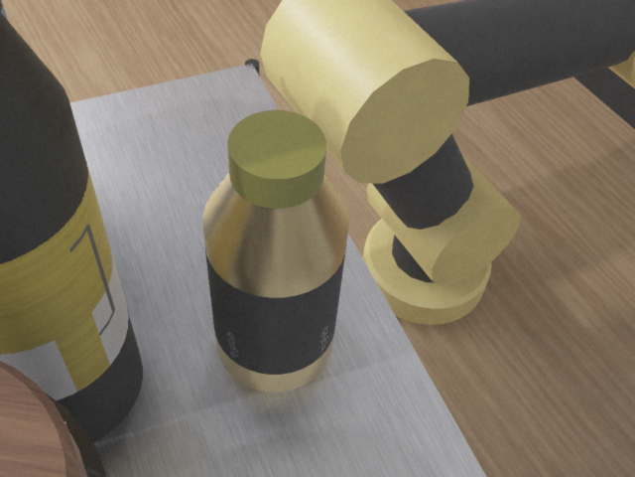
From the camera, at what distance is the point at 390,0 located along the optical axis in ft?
1.440

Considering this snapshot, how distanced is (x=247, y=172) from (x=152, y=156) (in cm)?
17.5

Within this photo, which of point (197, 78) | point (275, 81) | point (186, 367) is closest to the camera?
point (186, 367)

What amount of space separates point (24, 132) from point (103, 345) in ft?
0.307

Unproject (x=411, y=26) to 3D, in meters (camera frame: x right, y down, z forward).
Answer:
(0.055, -0.123, 0.418)

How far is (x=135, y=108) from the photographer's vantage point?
393 mm

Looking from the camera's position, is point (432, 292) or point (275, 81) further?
point (432, 292)

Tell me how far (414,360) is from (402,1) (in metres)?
0.791

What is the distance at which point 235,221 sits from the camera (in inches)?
8.90

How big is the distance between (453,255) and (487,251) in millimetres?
46

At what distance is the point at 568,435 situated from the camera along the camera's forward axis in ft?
1.983

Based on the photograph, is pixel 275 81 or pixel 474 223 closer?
pixel 275 81

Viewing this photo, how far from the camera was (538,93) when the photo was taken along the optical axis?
2.902 feet

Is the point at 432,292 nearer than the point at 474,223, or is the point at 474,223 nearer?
the point at 474,223

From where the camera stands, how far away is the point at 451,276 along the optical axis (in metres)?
0.616

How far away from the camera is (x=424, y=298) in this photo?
2.105ft

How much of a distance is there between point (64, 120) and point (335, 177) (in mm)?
602

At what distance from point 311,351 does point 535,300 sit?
0.466 m

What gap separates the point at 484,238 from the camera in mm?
594

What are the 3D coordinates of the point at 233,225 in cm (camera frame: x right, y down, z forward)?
(-2.6, -0.4, 22.7)

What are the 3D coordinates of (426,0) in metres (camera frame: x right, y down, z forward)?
(0.151, -0.331, 0.999)

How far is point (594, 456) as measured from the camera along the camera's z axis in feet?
1.949

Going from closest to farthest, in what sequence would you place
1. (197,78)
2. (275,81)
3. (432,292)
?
(197,78), (275,81), (432,292)
